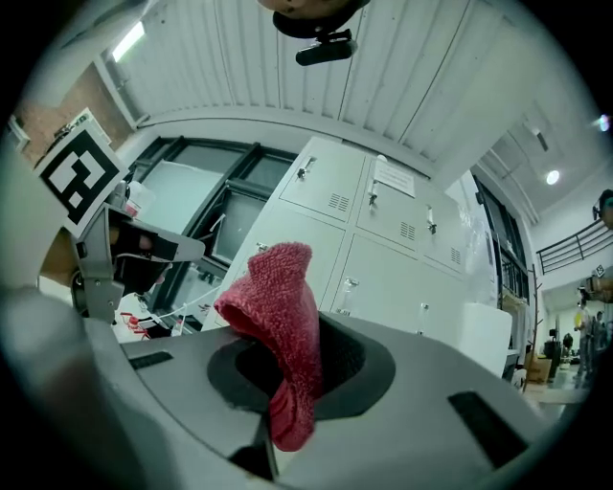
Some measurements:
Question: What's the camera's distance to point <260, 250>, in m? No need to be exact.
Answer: 0.43 m

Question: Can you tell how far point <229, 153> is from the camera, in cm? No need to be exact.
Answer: 182 cm

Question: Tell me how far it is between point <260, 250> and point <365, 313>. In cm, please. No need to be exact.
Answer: 37 cm

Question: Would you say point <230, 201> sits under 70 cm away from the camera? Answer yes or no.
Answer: No

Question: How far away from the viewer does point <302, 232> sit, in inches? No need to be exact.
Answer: 18 in

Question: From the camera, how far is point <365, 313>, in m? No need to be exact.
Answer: 0.38 m

